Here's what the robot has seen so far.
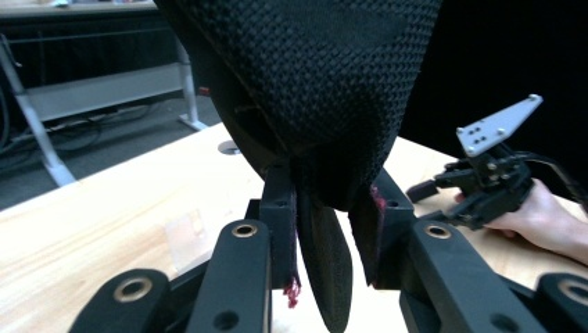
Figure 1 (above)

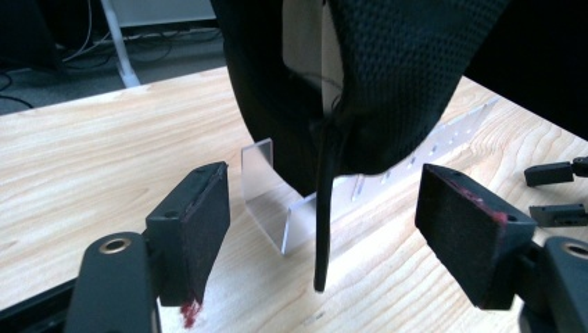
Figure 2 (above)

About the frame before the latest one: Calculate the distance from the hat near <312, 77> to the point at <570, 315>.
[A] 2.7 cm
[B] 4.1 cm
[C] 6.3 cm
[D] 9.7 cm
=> [C]
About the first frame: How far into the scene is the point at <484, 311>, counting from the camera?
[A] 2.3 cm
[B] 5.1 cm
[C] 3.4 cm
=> [B]
